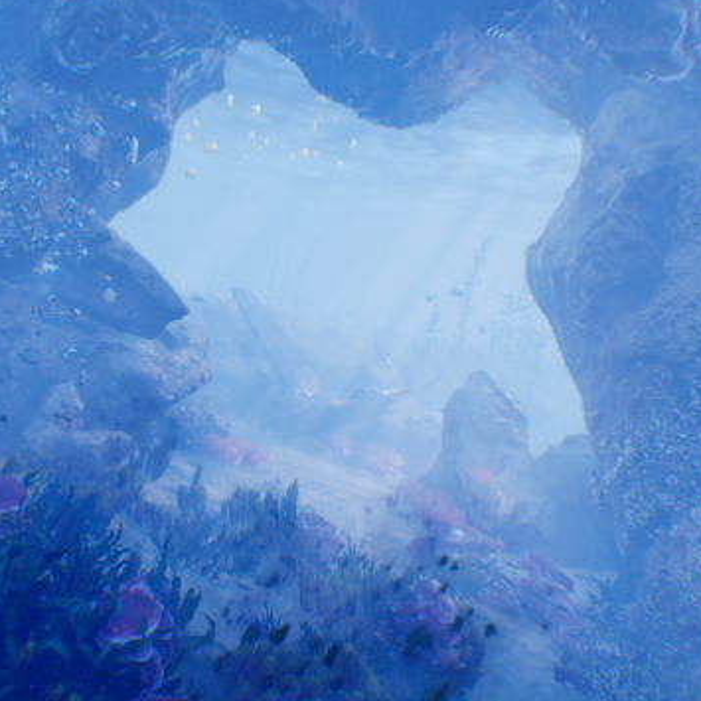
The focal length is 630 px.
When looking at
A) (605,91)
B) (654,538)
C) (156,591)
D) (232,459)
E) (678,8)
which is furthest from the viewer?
(232,459)

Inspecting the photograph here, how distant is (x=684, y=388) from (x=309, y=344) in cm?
2069

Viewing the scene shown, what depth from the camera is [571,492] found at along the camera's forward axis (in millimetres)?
15835

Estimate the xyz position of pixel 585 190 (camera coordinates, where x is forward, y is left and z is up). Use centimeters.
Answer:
(1478, -519, 366)

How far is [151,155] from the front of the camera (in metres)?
15.9

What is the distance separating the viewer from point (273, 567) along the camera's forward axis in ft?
35.9

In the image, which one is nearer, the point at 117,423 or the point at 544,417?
the point at 117,423

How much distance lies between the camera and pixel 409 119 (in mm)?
16497

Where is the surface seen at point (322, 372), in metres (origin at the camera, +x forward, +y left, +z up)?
(27.11, 1.35, -0.85)

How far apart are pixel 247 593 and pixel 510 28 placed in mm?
11535

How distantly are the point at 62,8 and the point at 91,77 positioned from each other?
184 centimetres

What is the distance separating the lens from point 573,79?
14183mm

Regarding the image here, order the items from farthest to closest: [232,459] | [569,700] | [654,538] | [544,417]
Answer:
1. [544,417]
2. [232,459]
3. [654,538]
4. [569,700]

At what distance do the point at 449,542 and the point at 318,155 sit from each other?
3262 cm

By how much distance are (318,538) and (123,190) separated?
414 inches

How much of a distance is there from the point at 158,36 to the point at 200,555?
952 cm

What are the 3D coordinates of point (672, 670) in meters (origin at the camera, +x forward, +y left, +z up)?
(10.64, -4.87, -4.90)

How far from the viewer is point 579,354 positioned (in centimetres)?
1524

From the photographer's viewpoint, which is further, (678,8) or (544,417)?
(544,417)

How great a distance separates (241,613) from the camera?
373 inches

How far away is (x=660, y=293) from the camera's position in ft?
40.2

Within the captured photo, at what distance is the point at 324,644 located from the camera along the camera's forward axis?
28.6 feet

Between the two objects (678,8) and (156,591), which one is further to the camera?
(678,8)
